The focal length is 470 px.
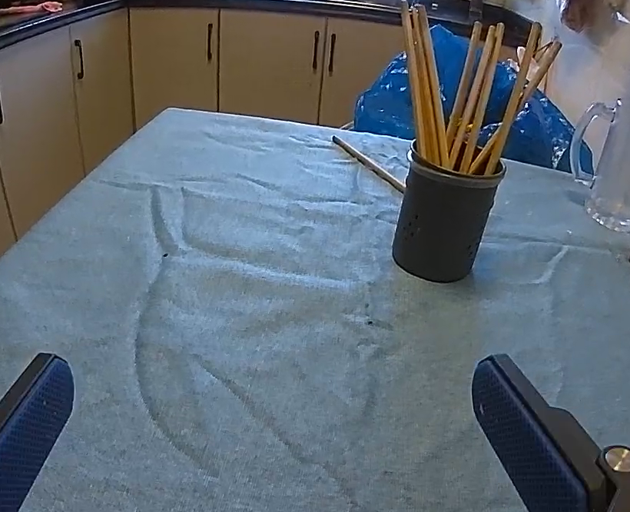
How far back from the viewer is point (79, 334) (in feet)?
0.976

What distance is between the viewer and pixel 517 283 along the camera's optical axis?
1.330 ft

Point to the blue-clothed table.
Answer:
(262, 400)

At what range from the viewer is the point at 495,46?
38.9 cm

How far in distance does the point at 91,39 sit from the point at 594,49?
146.0cm

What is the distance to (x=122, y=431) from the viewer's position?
24.5 cm

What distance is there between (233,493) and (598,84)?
111.3cm

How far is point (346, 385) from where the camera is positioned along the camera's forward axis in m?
0.298

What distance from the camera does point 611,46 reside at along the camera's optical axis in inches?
32.84

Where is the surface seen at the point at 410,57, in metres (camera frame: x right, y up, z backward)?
(0.083, 0.165, -0.369)

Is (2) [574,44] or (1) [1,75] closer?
(1) [1,75]

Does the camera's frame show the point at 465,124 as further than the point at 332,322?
Yes

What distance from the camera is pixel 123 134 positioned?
1662 millimetres

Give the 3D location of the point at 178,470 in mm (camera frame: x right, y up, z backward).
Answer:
(-72, -119, -234)

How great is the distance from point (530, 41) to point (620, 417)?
312 millimetres

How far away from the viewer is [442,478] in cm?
24.8

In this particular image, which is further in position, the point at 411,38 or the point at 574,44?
the point at 574,44

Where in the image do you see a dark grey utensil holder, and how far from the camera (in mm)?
(446, 216), 360 mm

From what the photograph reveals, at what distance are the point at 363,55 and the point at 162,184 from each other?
118.7cm
